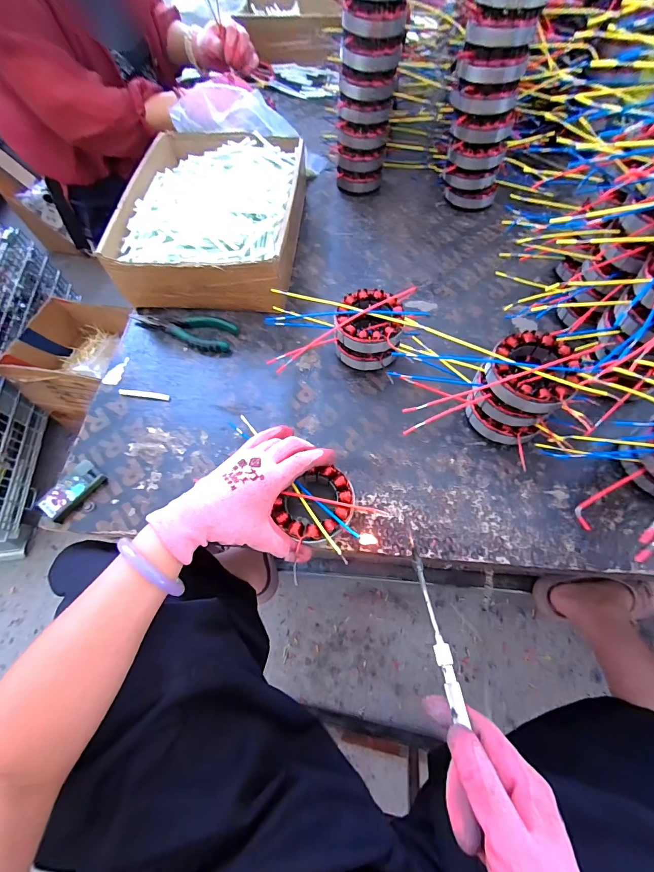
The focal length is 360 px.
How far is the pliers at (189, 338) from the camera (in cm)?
51.2
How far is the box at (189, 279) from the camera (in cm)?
56.1
